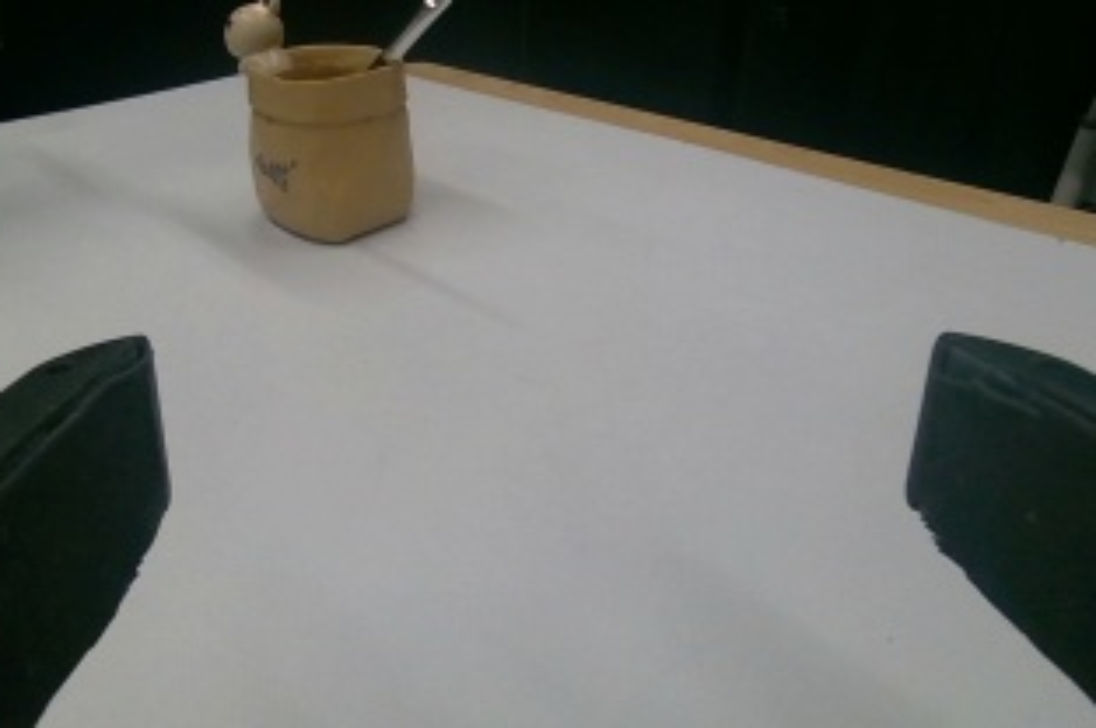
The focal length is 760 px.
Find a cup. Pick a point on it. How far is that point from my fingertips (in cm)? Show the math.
Where the fingertips would meet: at (524, 352), depth ≈ 11.2 cm
Cup: at (327, 106), depth ≈ 33.1 cm
Ahead = object depth - fingertip depth = 33.1 - 11.2 = 21.9 cm
Right of the fingertips ≈ -6.8 cm
Down from the fingertips ≈ -9.4 cm
Distance = sqrt(ahead^2 + right^2 + down^2) = sqrt(21.9^2 + (-6.8)^2 + (-9.4)^2) = 24.8 cm
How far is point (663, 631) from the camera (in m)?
0.176
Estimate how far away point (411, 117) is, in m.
0.546
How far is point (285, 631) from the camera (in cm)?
17.9
